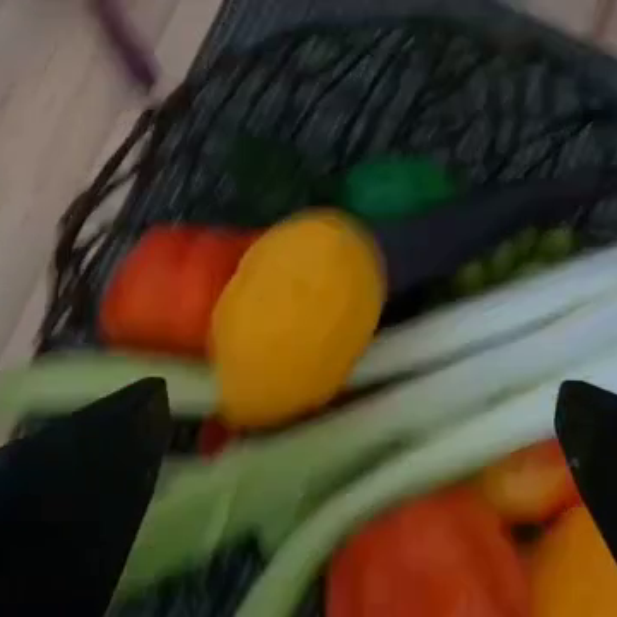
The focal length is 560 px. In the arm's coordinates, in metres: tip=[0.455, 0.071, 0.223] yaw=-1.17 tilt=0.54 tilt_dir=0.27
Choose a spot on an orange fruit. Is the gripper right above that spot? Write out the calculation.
Orange fruit: at (576, 576)
Going straight down, the gripper lands at: (330, 415)
Error right in the image ~ 0.096 m
Error up in the image ~ -0.061 m
Image right, in the arm's axes = (cos(yaw), sin(yaw)) = (cos(-1.17), sin(-1.17)) = (0.390, -0.921)
Image up, in the arm's axes = (-sin(yaw), cos(yaw)) = (0.921, 0.390)
Move = error right * image right + error up * image up = 0.096 * (0.390, -0.921) + (-0.061) * (0.921, 0.390) = (-0.019, -0.112) m
Target = tip + move = (0.455, 0.071) + (-0.019, -0.112) = (0.436, -0.041) m
Length of the move = sqrt((-0.019)**2 + (-0.112)**2) = 0.114 m
Lined up (within 0.02 m)? 0.114 >= 0.02, so no
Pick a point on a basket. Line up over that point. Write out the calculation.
Basket: at (408, 86)
Going straight down, the gripper lands at: (330, 415)
Error right in the image ~ 0.050 m
Error up in the image ~ 0.180 m
Image right, in the arm's axes = (cos(yaw), sin(yaw)) = (cos(-1.17), sin(-1.17)) = (0.390, -0.921)
Image up, in the arm's axes = (-sin(yaw), cos(yaw)) = (0.921, 0.390)
Move = error right * image right + error up * image up = 0.050 * (0.390, -0.921) + 0.180 * (0.921, 0.390) = (0.185, 0.024) m
Target = tip + move = (0.455, 0.071) + (0.185, 0.024) = (0.640, 0.095) m
Length of the move = sqrt(0.185**2 + 0.024**2) = 0.187 m
Lined up to begin with (within 0.02 m)? 0.187 >= 0.02, so no
